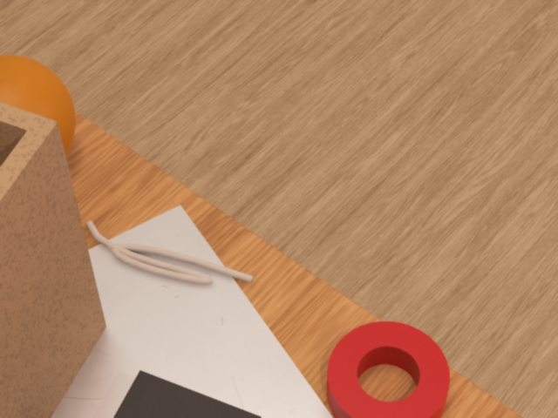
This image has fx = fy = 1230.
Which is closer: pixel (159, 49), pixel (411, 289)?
pixel (411, 289)
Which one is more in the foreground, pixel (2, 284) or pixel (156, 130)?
Pretty sure it's pixel (2, 284).
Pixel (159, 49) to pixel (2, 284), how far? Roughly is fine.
Close to 1.5 m.
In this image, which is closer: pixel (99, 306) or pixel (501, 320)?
Pixel (99, 306) is nearer.
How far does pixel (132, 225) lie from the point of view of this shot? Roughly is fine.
Approximately 0.7 m.
